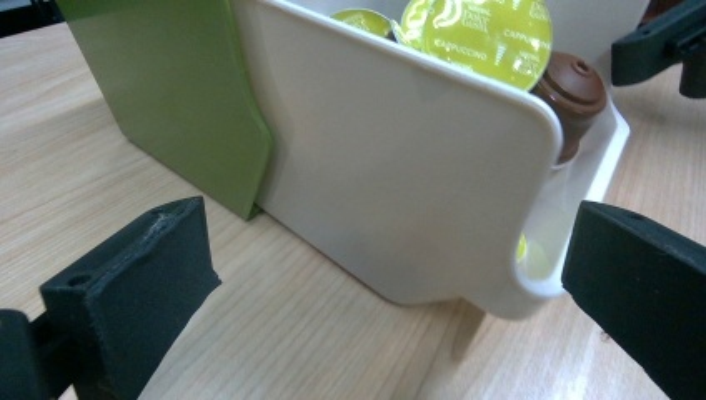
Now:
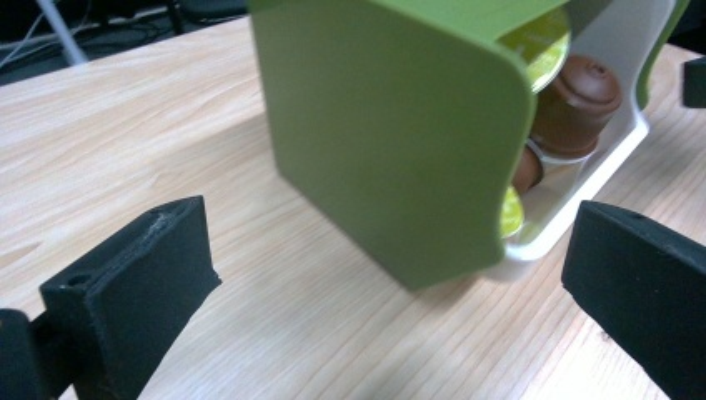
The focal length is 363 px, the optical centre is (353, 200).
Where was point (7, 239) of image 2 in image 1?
out of view
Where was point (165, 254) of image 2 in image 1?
on the gripper
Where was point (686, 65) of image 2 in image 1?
moved
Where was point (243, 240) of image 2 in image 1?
[80, 200]
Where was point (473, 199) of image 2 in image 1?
[228, 85]
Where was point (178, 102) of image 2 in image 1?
[20, 89]
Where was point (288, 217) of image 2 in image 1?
[131, 175]
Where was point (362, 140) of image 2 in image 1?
[153, 66]
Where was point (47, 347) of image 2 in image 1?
on the gripper
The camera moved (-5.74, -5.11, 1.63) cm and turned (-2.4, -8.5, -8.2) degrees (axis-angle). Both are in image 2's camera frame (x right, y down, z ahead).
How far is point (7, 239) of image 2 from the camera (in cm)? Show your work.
Match in image 1: out of view, so can't triangulate
Depth by eye ≈ 20.1 cm
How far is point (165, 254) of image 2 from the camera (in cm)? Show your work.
Match in image 1: it moves with the camera, so can't triangulate
Depth by eye ≈ 7.1 cm
